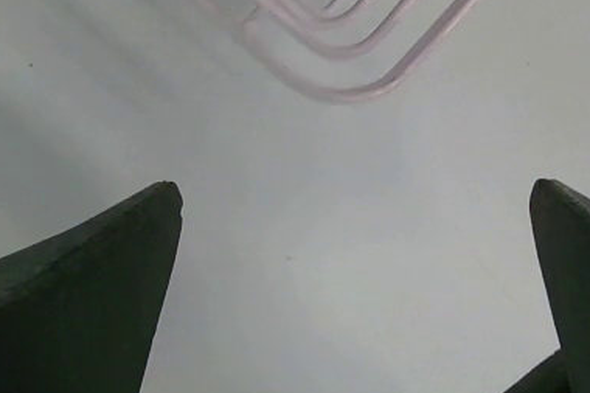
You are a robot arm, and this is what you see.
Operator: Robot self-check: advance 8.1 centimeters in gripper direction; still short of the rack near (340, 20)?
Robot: Yes
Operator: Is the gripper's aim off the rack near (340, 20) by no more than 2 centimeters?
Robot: No
